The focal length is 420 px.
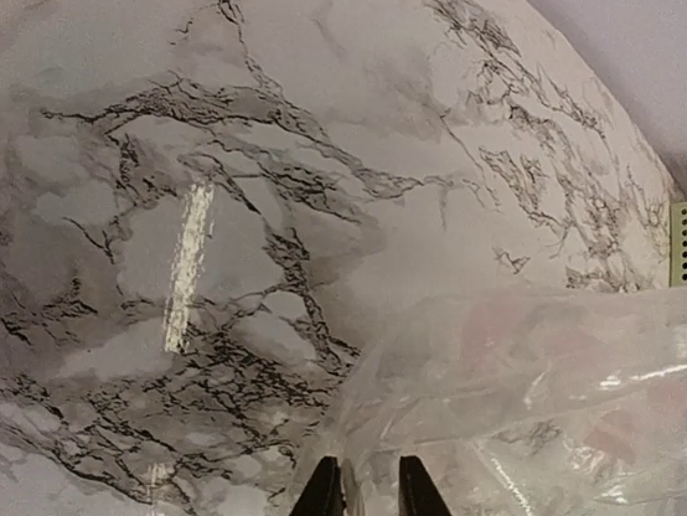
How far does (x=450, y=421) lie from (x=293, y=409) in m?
0.086

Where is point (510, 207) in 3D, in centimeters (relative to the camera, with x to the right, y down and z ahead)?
(9.7, -2.9, 22.9)

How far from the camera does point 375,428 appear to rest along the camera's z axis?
0.170m

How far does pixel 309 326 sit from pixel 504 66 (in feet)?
0.672

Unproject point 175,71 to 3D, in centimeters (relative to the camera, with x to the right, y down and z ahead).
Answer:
(-6.1, -6.6, 13.2)

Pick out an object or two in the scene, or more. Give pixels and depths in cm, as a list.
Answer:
- bag (558, 411): 21.4 cm

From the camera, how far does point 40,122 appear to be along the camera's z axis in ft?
0.351

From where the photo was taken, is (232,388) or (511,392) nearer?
(232,388)

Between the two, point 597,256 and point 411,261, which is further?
point 597,256

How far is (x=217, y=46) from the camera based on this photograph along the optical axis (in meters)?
0.140

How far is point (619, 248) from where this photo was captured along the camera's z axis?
0.325m

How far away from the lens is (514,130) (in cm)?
23.6

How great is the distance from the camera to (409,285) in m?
0.185

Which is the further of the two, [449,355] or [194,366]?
[449,355]

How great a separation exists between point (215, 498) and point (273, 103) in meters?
0.150

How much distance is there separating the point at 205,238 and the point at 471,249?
5.25 inches

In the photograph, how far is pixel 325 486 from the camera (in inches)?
3.03

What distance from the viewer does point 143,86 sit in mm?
126
